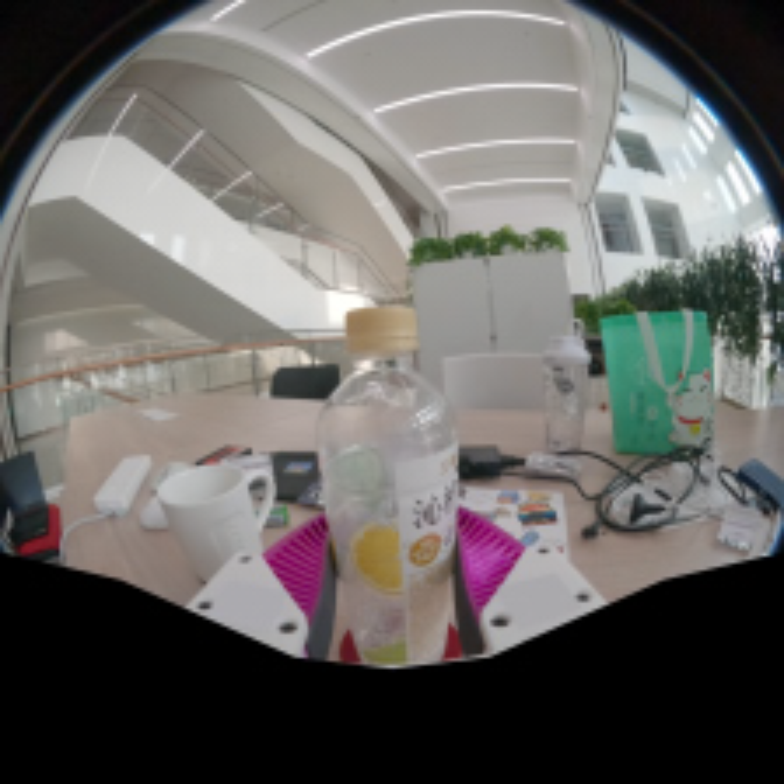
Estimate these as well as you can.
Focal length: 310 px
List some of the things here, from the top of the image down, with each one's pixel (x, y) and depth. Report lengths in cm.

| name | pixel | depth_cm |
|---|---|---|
| green potted plant | [505, 239] | 262.0 |
| green potted plant | [540, 239] | 249.4 |
| green potted plant | [470, 243] | 276.9 |
| green potted plant | [425, 250] | 292.9 |
| white cabinet | [505, 302] | 263.7 |
| green potted plant | [593, 309] | 235.2 |
| clear water bottle | [565, 362] | 43.7 |
| white chair | [470, 379] | 97.6 |
| black chair | [316, 379] | 162.7 |
| clear water bottle | [386, 435] | 10.4 |
| black power adapter | [484, 460] | 44.7 |
| black cable | [624, 474] | 34.2 |
| white mug | [208, 509] | 19.0 |
| sticker sheet | [530, 516] | 31.9 |

